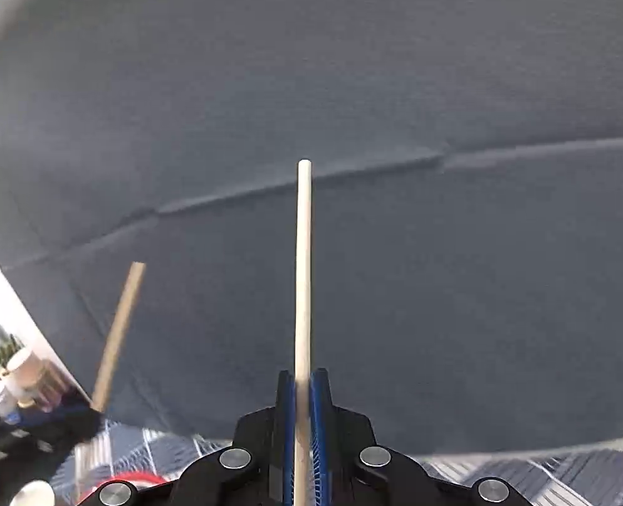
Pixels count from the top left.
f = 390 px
As far as I can tell, point <486, 138> is 19.5 cm from the camera.
Along the camera's viewing axis, point <168, 157> is 25.9 cm out.
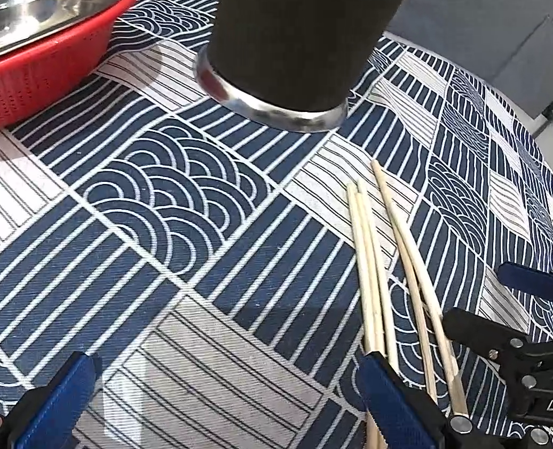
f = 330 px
As far as I can tell, point <2, 311> is 9.6 cm from the camera.
Along the camera's viewing axis, point <291, 432> is 11.4 cm out.
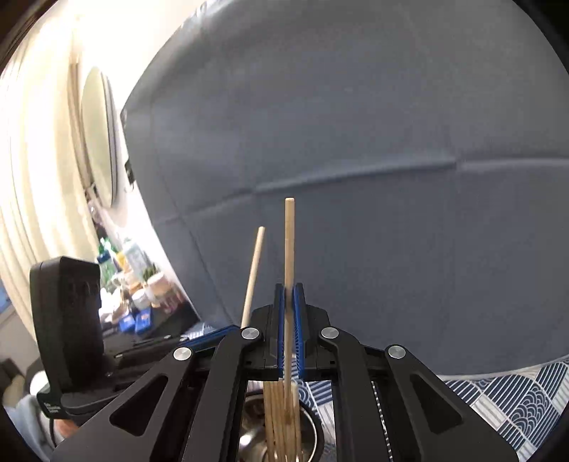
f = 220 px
As far as I can tell, point <310, 341> is 7.4 cm from the camera.
Along the camera's viewing axis, point <216, 290> is 42.0 cm out.
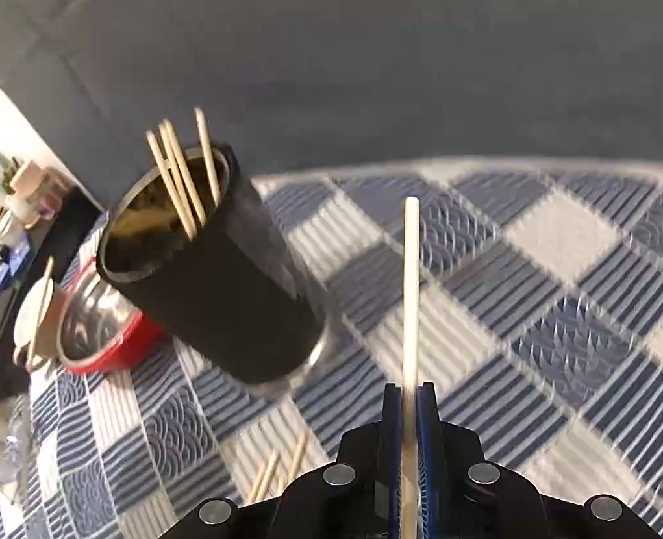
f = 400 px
As far as I can tell, point <105, 332> is 41.3 cm from the camera.
Along the camera's viewing axis, point <238, 143> is 42.7 cm out.
